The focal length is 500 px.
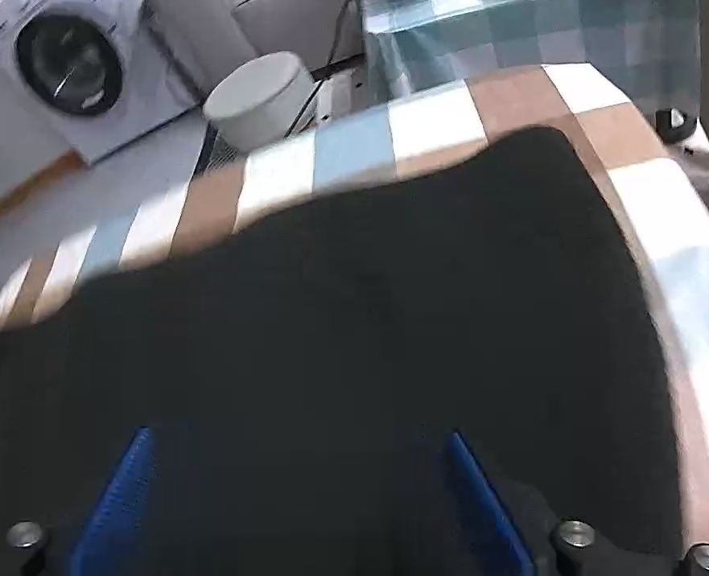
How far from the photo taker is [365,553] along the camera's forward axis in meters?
0.196

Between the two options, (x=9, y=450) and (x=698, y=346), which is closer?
(x=698, y=346)

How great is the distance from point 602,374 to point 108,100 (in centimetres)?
219.9

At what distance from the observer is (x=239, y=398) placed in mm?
271

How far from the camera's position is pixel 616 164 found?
27.8 cm

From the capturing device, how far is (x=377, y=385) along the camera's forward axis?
245 mm

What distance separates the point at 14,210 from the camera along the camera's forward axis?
2471 millimetres

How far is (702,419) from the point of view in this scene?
175 millimetres

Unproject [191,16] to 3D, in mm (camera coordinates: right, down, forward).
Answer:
(-535, -955, 1461)

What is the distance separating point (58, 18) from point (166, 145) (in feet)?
2.490

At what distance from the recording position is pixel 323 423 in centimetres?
24.3

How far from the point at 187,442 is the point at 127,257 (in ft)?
0.747

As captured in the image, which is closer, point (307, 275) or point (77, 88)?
point (307, 275)

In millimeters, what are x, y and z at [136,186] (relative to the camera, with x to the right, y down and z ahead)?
(-875, -423, 1836)

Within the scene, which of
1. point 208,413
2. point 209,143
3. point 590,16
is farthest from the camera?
point 209,143

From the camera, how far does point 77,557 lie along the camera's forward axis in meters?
0.065

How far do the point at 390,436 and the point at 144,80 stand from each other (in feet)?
6.961

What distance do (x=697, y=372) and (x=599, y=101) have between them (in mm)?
219

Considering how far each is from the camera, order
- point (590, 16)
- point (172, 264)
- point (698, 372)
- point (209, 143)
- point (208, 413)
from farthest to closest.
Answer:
point (209, 143) > point (590, 16) > point (172, 264) > point (208, 413) > point (698, 372)

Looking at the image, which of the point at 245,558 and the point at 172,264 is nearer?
the point at 245,558

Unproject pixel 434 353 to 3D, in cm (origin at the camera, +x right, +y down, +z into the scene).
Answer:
(4.1, 3.3, 24.4)

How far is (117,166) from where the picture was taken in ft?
6.765

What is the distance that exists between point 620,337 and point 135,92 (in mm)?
2206
